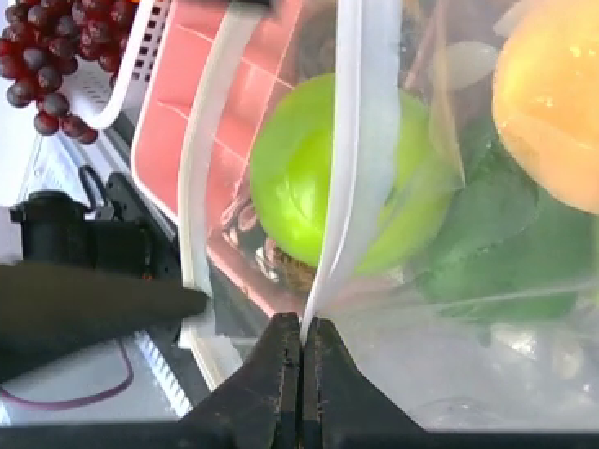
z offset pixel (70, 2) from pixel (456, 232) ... 29.2 centimetres
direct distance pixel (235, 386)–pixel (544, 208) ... 18.5 centimetres
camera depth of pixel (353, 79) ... 12.4 centimetres
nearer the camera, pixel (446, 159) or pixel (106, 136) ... pixel (446, 159)
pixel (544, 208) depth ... 24.6 centimetres
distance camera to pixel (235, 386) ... 9.7 centimetres
